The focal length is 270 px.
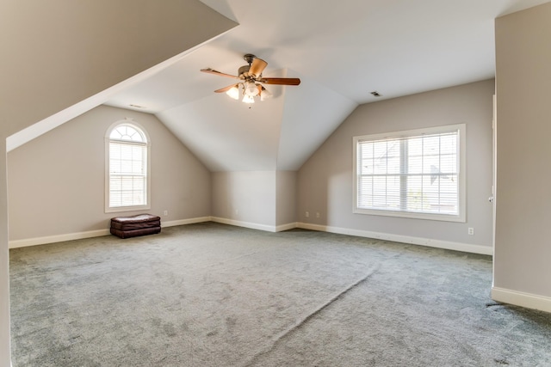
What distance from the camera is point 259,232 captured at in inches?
244

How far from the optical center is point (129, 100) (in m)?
5.48

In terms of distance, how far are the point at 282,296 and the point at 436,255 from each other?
2.85 m

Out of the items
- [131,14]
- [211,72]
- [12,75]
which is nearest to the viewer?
[12,75]

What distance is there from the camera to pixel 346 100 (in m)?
5.36

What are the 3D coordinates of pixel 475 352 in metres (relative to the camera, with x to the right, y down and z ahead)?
(1.41, 1.19, 1.93)

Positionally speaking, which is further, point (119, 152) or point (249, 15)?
point (119, 152)

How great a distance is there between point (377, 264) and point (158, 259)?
10.5 feet

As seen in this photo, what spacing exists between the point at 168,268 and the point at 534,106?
4449 millimetres

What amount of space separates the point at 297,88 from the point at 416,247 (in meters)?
3.44

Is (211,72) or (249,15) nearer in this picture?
(249,15)

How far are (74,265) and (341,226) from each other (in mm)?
4799

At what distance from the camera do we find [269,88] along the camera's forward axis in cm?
445

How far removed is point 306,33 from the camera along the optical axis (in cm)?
308

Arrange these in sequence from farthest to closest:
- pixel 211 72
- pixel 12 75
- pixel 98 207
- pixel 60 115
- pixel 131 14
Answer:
1. pixel 98 207
2. pixel 211 72
3. pixel 60 115
4. pixel 131 14
5. pixel 12 75

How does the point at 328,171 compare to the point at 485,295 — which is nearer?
the point at 485,295

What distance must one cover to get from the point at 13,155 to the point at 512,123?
7093 millimetres

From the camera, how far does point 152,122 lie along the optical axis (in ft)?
21.7

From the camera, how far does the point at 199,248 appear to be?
4.75m

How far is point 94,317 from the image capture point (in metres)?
2.39

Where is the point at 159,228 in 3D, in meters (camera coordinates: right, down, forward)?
(-2.57, 0.99, 6.07)

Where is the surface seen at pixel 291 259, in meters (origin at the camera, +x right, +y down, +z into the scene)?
(0.24, 1.15, 4.17)

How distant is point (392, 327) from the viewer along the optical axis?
223 centimetres
